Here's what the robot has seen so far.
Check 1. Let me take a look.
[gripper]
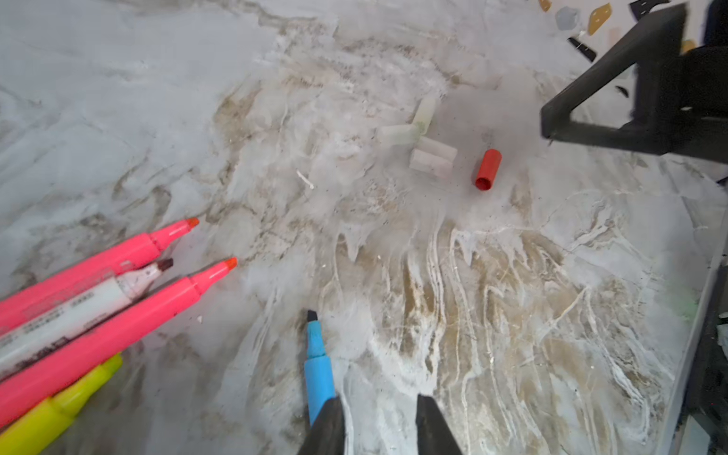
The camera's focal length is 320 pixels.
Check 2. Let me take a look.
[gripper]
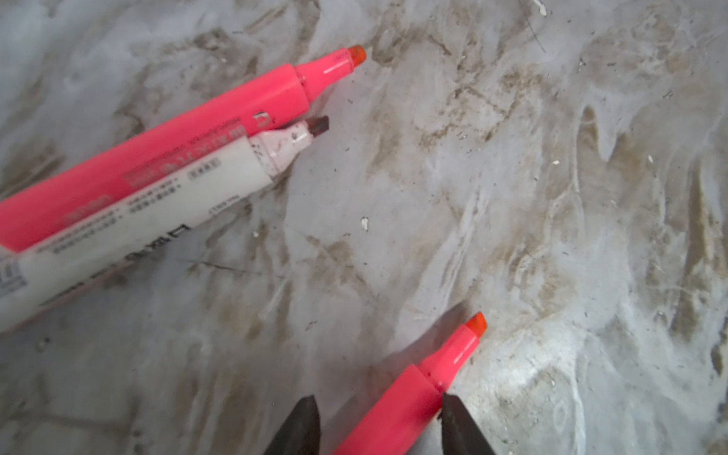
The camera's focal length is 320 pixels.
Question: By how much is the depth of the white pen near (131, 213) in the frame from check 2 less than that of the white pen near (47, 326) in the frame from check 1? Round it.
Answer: 6 cm.

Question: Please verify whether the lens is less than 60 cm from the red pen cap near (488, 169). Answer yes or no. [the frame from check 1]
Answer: Yes.

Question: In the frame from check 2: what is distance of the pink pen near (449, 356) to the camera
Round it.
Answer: 10 cm.

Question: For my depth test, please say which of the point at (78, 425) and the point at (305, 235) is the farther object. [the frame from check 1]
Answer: The point at (305, 235).

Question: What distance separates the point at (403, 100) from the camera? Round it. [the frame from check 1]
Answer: 31 cm.

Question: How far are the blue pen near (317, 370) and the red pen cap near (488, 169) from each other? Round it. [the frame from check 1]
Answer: 21 cm.

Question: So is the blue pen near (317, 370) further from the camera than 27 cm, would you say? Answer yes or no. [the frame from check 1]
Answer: No.

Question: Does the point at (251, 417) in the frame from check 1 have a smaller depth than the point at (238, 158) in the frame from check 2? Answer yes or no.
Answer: No.

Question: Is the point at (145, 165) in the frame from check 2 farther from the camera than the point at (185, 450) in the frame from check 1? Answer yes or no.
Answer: No.

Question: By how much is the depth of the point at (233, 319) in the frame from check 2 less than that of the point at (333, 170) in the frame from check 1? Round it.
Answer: 15 cm.

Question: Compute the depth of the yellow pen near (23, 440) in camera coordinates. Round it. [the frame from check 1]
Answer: 14 cm.

